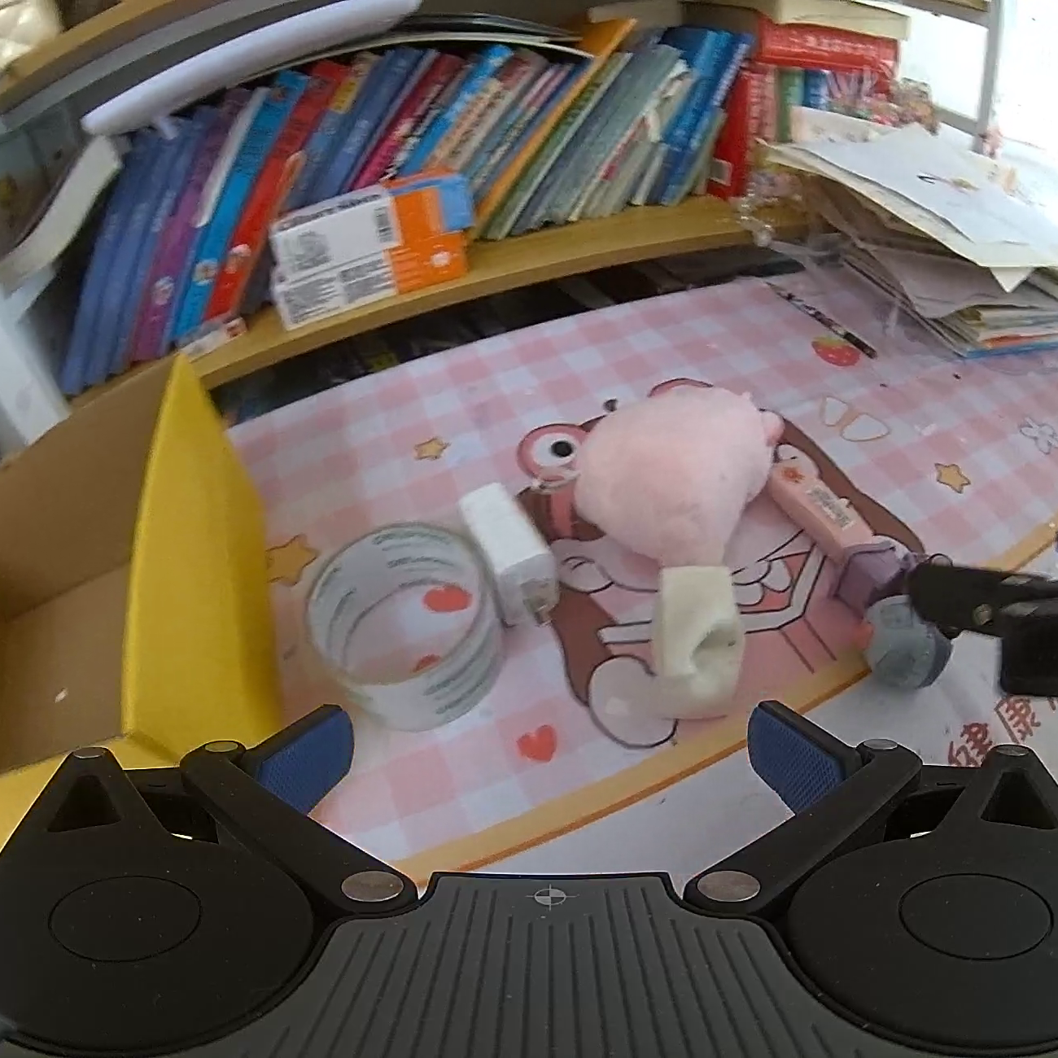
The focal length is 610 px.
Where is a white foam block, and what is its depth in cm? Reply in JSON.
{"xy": [698, 644], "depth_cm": 23.0}
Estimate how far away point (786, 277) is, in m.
0.494
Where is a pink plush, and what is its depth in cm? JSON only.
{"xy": [674, 481], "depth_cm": 25.1}
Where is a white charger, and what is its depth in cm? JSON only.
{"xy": [511, 554], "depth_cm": 26.0}
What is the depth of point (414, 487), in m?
0.352
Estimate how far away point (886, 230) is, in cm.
40.0
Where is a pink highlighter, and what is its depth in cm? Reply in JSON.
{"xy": [820, 505], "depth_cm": 29.7}
